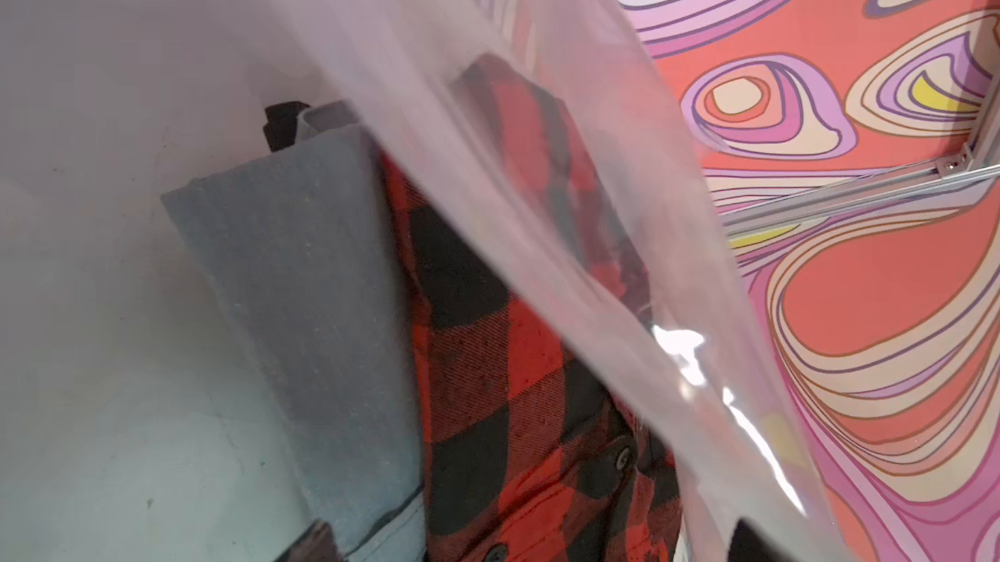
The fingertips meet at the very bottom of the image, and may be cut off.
**Measured only along the gripper's pointing direction, how far away from the fingertips is the red-and-black plaid shirt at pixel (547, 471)?
[A] 4 centimetres
[B] 9 centimetres**
B

